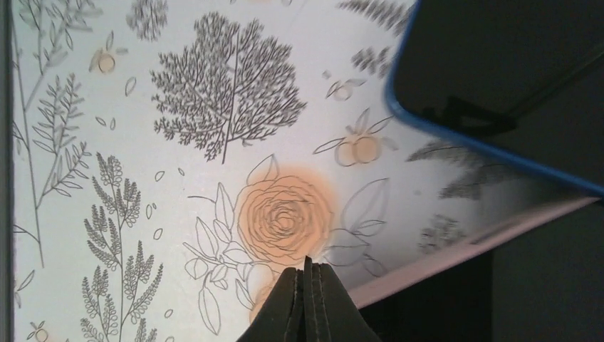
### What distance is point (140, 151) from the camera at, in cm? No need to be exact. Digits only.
13

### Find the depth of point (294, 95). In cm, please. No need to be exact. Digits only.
12

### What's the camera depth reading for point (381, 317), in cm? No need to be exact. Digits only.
11

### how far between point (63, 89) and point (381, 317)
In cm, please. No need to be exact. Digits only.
16

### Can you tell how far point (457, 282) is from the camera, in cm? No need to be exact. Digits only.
11

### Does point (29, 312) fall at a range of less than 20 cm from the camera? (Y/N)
Y

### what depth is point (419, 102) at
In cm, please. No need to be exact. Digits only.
11

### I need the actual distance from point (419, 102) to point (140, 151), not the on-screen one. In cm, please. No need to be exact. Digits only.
11

